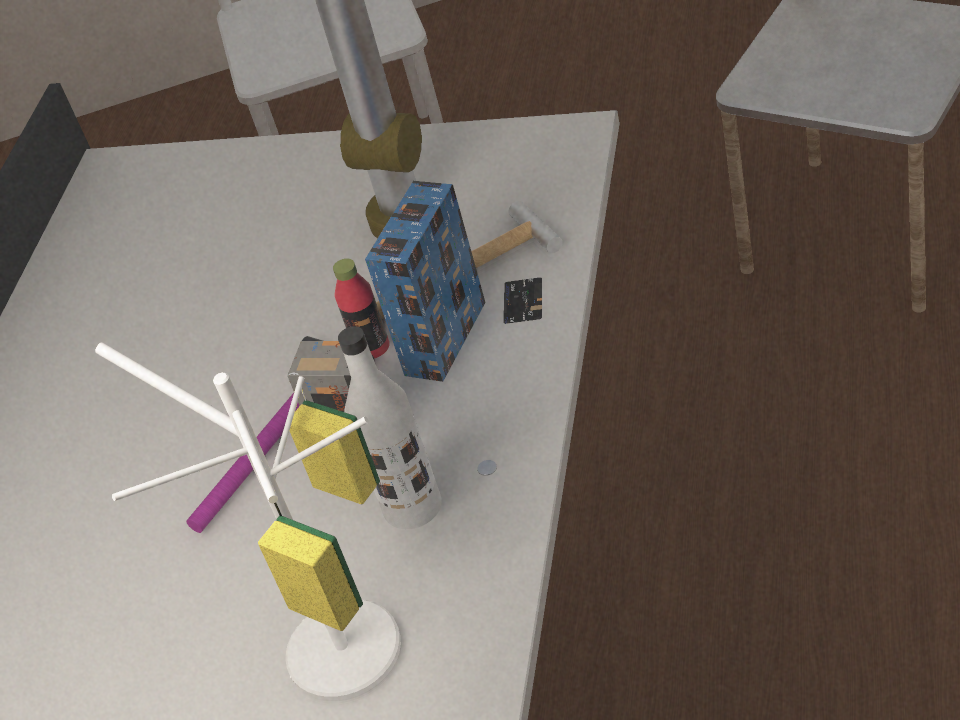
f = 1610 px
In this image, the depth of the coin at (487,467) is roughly 7 feet.
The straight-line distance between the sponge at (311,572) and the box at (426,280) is 2 feet.
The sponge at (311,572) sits 5 feet from the camera.
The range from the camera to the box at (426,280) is 7 feet.
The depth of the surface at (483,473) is 7 feet.
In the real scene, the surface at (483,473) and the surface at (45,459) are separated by 2 feet, point to point.
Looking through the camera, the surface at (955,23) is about 10 feet away.
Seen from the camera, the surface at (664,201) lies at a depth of 12 feet.
